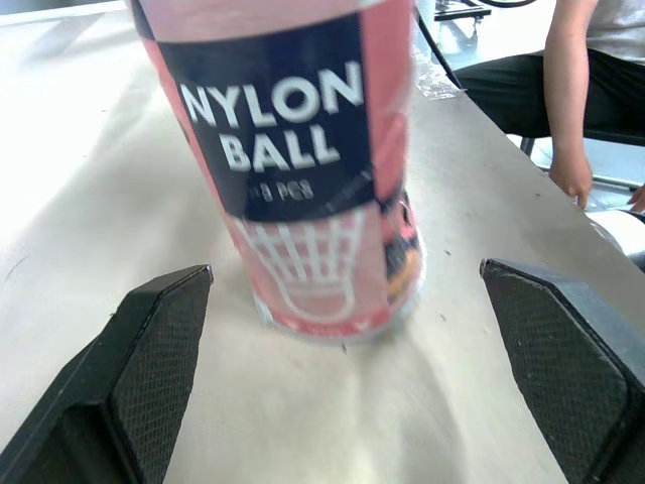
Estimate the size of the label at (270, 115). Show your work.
True size ≈ 3.9 cm
Endpoints: (259, 36), (285, 221)
Apparent size = √((285 - 259)² + (221 - 36)²) = 187 px
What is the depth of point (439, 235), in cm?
15.5
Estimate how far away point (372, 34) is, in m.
0.070
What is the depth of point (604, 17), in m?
0.825
